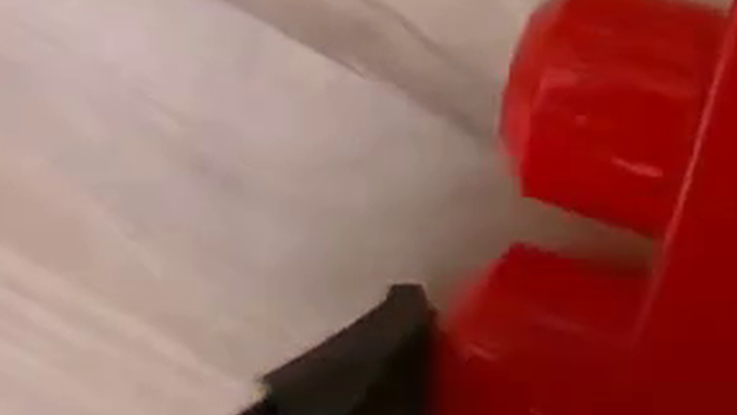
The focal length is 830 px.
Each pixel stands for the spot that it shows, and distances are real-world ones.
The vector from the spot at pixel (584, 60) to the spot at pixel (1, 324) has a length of 8.6 cm.
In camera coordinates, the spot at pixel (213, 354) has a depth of 11.1 cm.
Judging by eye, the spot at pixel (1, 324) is 12.0 cm from the camera.
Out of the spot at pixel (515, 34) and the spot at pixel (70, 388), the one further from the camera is the spot at pixel (70, 388).
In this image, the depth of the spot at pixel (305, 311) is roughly 10.7 cm.
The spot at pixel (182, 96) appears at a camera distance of 10.9 cm.
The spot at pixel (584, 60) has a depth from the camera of 7.3 cm.
